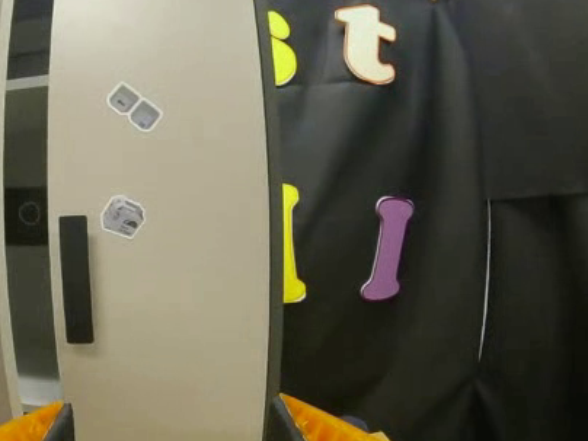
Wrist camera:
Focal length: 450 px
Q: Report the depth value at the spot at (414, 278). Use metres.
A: 1.197 meters
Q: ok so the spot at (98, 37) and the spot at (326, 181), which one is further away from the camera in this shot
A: the spot at (326, 181)
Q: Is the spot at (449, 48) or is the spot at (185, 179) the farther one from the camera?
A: the spot at (449, 48)
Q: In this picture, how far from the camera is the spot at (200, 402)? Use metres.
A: 0.460 meters
